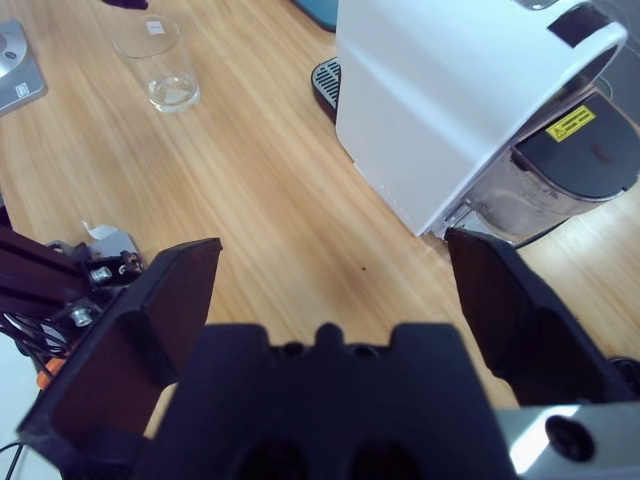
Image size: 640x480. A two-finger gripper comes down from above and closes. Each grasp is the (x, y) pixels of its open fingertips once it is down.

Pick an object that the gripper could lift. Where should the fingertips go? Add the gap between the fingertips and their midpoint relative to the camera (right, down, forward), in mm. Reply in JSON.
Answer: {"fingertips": [[120, 71], [193, 47]], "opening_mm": 90, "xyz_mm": [-207, -236, 356]}

